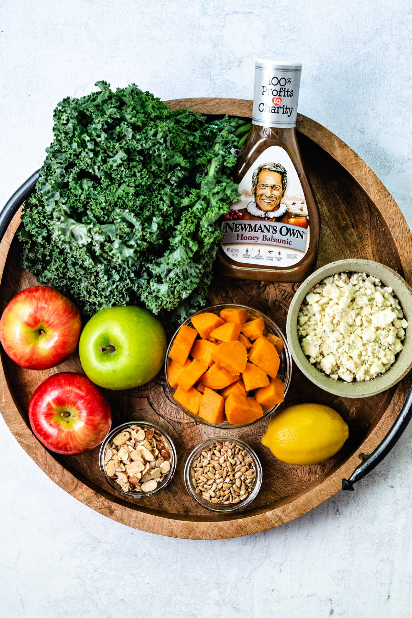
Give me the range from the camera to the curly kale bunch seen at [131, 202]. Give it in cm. It's 52.6 cm away.
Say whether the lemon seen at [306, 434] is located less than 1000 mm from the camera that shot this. yes
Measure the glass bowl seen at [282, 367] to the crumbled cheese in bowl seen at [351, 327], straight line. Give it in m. roughly 0.079 m
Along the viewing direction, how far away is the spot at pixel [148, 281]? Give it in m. Estimated at 0.569 m.
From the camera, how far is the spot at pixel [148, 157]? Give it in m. 0.534 m.
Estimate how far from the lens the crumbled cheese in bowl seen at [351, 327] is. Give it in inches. About 22.9 in from the camera.
